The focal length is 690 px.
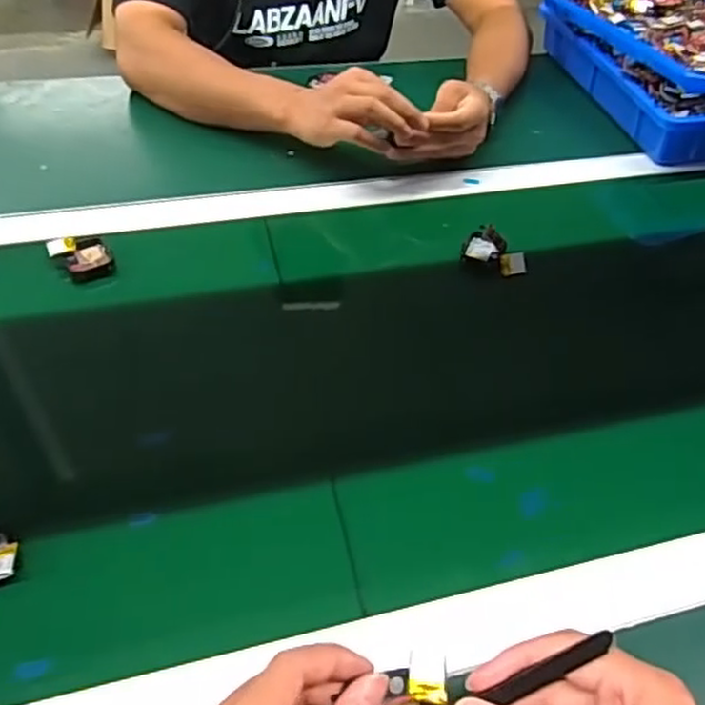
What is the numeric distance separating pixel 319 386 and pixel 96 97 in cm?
53.1

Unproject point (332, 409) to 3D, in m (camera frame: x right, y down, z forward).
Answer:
(-0.030, 0.090, 1.153)

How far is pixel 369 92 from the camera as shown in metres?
0.64

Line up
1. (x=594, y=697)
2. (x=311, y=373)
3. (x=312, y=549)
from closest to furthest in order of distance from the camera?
(x=594, y=697) < (x=312, y=549) < (x=311, y=373)

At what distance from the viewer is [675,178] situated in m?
0.74

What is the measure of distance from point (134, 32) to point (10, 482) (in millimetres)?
508

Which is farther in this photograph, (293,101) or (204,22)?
(204,22)

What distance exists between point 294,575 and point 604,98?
688 mm

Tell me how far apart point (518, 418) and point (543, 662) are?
1.18 meters

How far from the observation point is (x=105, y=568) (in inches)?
17.37

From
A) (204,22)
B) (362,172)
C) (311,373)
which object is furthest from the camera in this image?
(311,373)

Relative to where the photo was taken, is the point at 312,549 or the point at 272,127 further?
the point at 272,127

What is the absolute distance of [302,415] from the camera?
3.692 feet

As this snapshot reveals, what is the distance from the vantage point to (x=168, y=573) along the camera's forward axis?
0.44 meters

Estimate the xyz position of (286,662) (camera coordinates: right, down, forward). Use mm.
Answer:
(-28, 134, 313)

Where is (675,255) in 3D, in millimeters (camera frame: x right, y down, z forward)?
(723, -218, 1470)

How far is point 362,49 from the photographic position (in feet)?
3.34

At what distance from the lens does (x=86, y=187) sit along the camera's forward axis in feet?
2.64

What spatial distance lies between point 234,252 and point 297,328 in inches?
17.59

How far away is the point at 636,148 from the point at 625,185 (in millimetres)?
50

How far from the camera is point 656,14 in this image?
82.5 cm

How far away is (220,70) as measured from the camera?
74.1 centimetres
